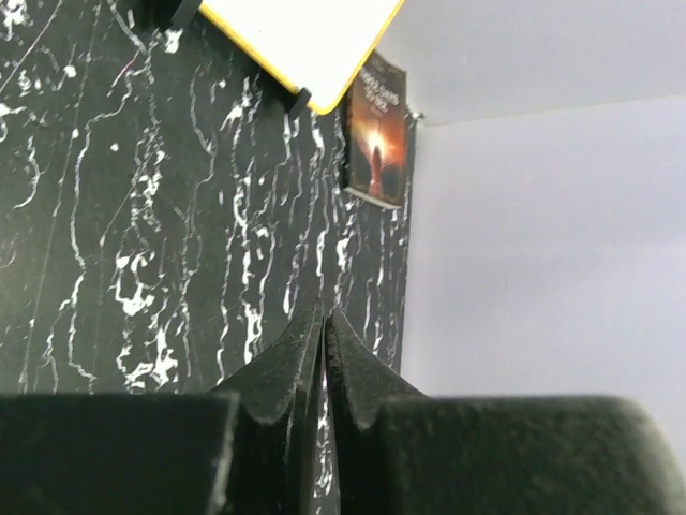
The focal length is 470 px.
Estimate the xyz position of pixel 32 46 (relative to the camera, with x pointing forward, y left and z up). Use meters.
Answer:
(0.246, 0.169, 0.115)

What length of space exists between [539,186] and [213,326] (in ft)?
1.952

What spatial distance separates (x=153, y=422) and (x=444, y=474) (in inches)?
0.81

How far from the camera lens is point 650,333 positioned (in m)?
0.647

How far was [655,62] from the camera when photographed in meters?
0.629

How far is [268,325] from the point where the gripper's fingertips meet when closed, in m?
0.299

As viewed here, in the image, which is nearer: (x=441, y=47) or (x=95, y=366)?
(x=95, y=366)

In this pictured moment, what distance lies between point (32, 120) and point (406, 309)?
635 millimetres

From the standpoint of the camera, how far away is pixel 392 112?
679mm

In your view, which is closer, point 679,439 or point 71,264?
point 71,264

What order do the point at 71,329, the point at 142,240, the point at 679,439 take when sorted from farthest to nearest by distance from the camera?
1. the point at 679,439
2. the point at 142,240
3. the point at 71,329

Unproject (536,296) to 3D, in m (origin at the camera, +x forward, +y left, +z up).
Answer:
(0.722, -0.298, -0.060)

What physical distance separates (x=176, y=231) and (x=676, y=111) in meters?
0.738

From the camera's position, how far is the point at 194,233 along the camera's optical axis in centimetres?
35.4

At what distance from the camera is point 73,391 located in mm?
266

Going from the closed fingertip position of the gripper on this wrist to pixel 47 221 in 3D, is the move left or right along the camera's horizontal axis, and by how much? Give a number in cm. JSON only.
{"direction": "left", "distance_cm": 15.9}

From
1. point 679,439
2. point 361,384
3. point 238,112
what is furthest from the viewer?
point 679,439

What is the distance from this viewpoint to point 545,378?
2.269ft

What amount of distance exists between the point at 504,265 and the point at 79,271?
2.089ft

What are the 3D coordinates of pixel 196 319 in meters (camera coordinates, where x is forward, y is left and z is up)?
(0.355, 0.113, -0.048)

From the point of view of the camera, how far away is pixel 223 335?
1.253 feet

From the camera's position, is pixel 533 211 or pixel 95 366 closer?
pixel 95 366

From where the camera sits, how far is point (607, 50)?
2.020 ft

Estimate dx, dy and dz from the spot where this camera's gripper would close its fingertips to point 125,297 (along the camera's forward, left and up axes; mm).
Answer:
(150, 136, -6)

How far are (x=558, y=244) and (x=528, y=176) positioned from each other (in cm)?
12.3

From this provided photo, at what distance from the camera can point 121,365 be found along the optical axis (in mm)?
295

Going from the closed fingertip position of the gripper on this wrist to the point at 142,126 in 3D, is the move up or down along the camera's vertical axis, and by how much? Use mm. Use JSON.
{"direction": "up", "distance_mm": 110}
